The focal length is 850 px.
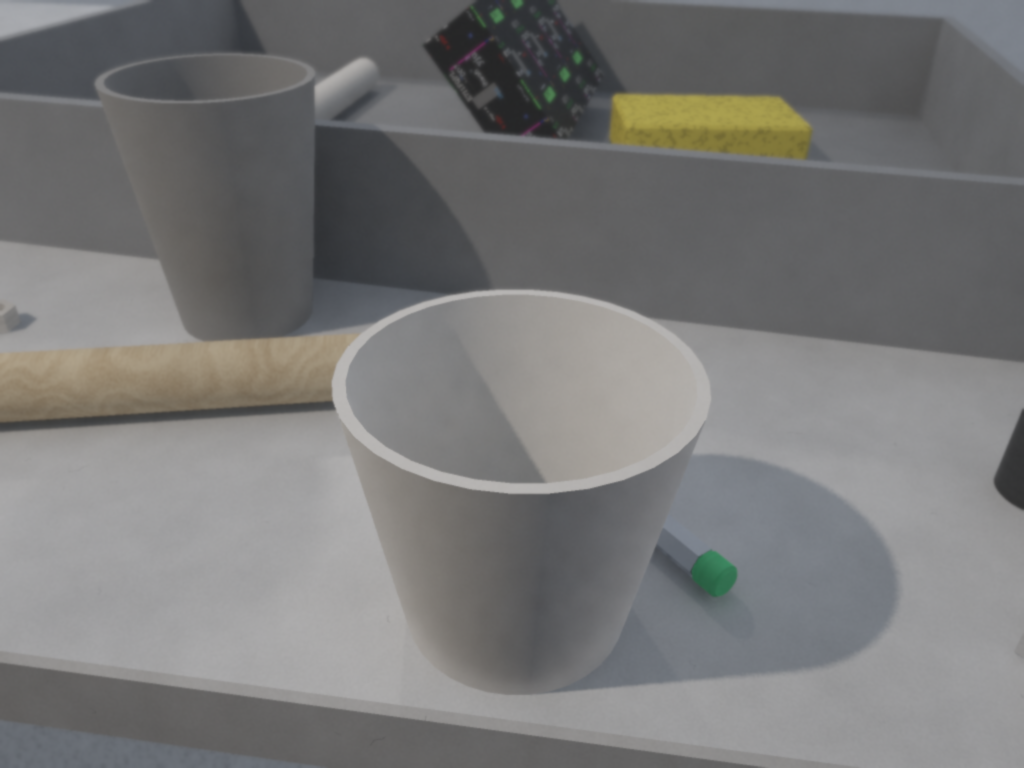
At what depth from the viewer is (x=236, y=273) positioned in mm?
337

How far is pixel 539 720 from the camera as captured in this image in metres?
0.208

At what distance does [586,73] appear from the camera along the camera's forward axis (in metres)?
0.624

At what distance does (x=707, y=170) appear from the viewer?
1.130 ft

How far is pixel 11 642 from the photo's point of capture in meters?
0.225

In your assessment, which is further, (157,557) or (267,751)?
(157,557)

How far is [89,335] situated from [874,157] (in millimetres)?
500

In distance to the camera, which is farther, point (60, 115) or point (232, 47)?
point (232, 47)

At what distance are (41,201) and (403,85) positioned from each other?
0.372 meters

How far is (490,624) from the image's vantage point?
193 mm

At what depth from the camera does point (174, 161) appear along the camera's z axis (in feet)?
1.004

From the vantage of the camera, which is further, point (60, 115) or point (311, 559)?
point (60, 115)

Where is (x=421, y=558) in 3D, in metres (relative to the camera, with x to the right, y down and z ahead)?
(-0.020, 0.038, 0.186)

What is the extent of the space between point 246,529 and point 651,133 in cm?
35.5

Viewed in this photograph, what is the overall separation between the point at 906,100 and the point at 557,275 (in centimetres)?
44.4

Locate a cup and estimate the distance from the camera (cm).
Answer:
(223, 184), 31.3 cm

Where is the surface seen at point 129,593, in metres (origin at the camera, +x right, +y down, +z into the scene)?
(-0.108, 0.059, 0.240)

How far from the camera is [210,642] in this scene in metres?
0.226
